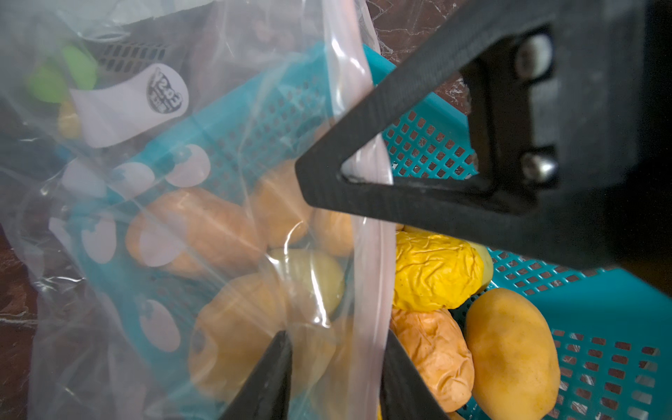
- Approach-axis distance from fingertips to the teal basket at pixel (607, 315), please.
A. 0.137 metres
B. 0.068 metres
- B
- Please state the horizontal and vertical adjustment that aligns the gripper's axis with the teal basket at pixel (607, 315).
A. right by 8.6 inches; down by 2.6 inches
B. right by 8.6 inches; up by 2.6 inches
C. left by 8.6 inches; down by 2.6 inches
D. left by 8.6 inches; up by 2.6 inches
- A
